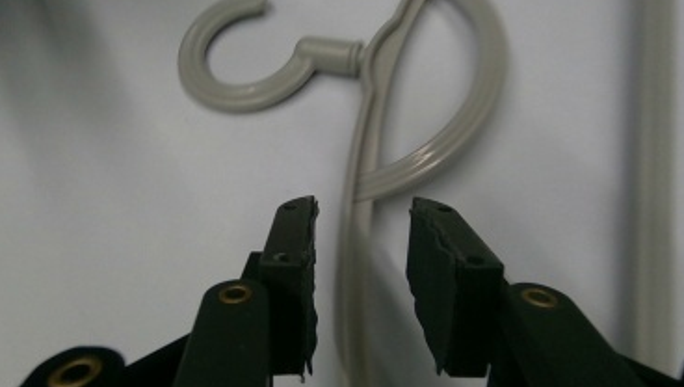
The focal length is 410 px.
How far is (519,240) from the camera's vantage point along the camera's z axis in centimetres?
13.3

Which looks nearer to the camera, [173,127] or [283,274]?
[283,274]

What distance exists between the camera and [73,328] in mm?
130

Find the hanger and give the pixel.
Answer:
(476,95)

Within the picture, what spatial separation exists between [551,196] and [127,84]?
17.8cm

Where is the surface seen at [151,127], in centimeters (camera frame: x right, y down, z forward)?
(-7.9, -2.8, 16.5)

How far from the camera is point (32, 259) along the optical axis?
0.142 m

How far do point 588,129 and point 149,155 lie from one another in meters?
0.166

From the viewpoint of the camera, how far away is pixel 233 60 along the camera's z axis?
17.7 centimetres

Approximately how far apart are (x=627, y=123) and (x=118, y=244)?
0.620ft

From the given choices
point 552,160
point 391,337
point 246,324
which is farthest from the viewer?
point 552,160

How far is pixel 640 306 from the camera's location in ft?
0.399

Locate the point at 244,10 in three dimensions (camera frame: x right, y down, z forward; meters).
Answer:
(-0.046, -0.085, 0.187)

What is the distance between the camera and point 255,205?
14.5cm

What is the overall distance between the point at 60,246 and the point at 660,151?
0.711 ft

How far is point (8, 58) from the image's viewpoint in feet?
0.628

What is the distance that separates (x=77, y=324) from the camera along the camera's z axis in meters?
0.130

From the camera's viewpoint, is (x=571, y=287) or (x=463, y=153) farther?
(x=463, y=153)
